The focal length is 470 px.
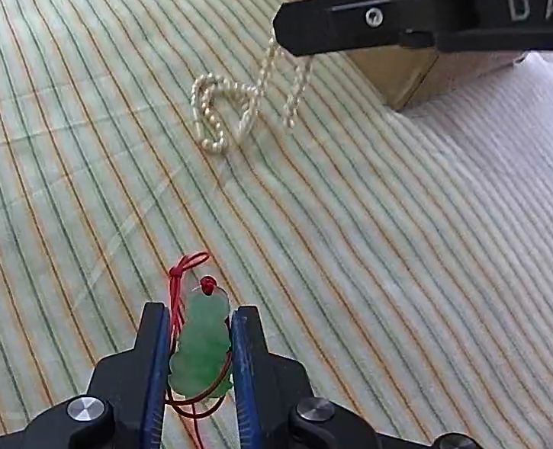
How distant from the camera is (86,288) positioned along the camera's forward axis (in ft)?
0.508

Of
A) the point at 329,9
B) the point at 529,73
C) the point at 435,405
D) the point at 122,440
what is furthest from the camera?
the point at 529,73

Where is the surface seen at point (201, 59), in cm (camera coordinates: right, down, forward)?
(-3.6, -8.3, 22.3)

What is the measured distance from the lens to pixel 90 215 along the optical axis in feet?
0.548

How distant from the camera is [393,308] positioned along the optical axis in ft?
0.611

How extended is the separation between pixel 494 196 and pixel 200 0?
19.7 cm

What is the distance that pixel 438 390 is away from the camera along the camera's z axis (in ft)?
0.570

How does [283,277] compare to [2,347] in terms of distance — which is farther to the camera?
[283,277]

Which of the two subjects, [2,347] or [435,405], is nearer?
[2,347]

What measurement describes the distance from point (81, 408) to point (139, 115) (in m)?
0.150

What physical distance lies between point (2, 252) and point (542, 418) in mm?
239

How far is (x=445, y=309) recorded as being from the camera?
0.194 meters

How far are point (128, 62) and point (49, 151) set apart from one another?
0.208ft

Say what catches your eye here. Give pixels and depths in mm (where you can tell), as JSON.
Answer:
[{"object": "pearl necklace", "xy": [234, 99]}, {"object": "green jade pendant", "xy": [203, 344], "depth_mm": 112}]

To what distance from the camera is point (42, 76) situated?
0.190 m

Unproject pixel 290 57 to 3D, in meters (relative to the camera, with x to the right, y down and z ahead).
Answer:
(0.009, -0.088, 0.240)

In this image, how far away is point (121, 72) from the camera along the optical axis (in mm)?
204

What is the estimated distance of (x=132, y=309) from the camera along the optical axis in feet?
0.512
